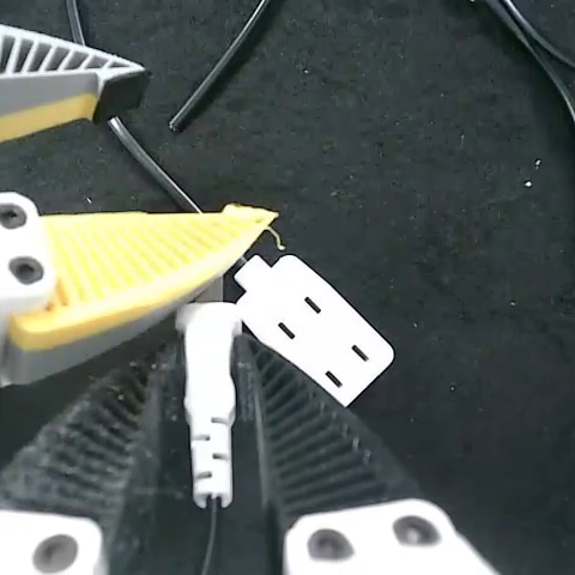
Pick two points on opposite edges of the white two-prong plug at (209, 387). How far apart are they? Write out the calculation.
True size: about 4.1 cm
Edges: (209, 303), (209, 498)
Size in pixels = 498 - 303 = 195 px
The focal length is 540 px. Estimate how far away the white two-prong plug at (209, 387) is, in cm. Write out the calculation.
Distance from the camera = focal length * true size / size in pixels = 540 * 4.1 / 195 = 11.4 cm
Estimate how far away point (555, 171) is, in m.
0.199
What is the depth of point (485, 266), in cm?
19.6
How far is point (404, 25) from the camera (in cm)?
20.1
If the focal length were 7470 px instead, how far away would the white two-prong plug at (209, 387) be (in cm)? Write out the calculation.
Distance from the camera = focal length * true size / size in pixels = 7470 * 4.1 / 195 = 157.1 cm
